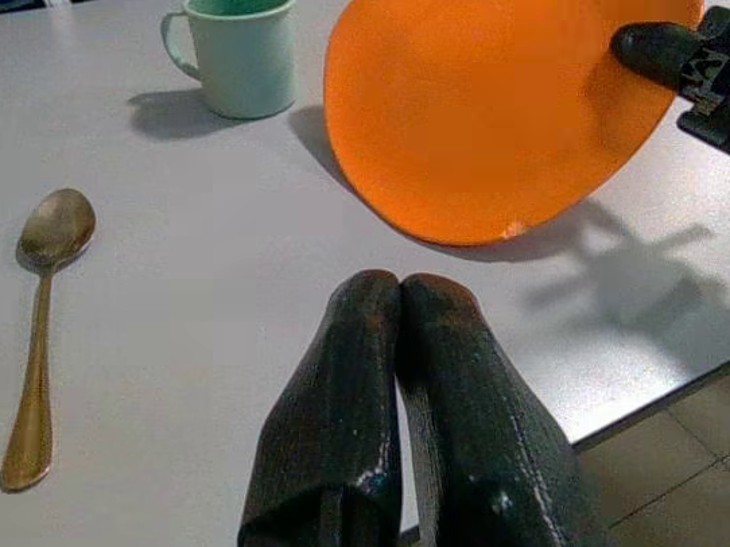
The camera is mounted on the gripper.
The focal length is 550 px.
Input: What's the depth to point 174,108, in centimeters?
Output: 43.8 cm.
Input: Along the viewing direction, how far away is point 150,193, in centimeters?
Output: 35.4 cm.
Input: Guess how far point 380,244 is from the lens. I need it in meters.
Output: 0.318 m.
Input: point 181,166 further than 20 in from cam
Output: No.
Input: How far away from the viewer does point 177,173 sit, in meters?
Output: 0.371 m.
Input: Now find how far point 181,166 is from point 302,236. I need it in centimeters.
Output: 11.9 cm.
